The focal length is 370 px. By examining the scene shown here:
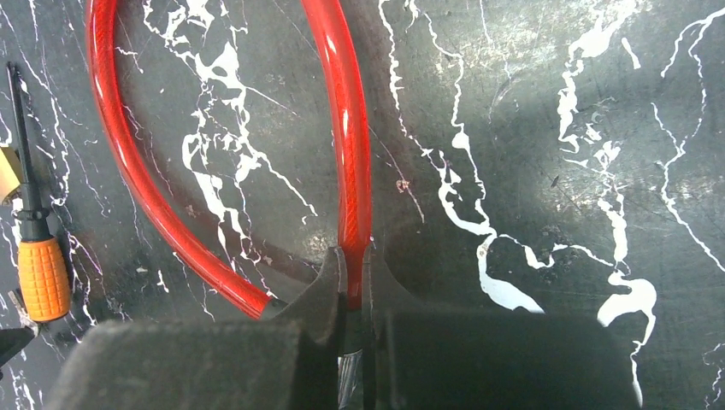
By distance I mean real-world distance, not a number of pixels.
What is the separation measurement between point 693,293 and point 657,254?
0.75 inches

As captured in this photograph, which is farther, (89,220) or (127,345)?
(89,220)

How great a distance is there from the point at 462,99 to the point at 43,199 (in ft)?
1.017

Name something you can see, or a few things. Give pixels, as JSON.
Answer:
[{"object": "red cable lock", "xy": [350, 154]}]

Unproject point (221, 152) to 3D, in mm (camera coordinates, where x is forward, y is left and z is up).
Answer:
(201, 77, 31)

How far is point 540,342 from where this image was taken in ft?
0.107

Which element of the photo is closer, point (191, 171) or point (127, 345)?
point (127, 345)

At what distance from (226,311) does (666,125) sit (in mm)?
236

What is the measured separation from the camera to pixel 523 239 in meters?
0.154

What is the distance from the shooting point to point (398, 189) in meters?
0.169

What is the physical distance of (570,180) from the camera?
14.2 centimetres

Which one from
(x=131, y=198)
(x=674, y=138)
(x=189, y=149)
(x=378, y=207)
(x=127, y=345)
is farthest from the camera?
(x=131, y=198)

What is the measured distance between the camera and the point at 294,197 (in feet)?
0.627

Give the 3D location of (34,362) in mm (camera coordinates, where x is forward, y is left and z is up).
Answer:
(349, 312, -146)

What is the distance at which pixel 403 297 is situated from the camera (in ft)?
0.305

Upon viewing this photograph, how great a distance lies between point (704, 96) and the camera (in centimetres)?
12.1

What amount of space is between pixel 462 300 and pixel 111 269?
0.810 feet

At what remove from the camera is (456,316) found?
1.34 inches
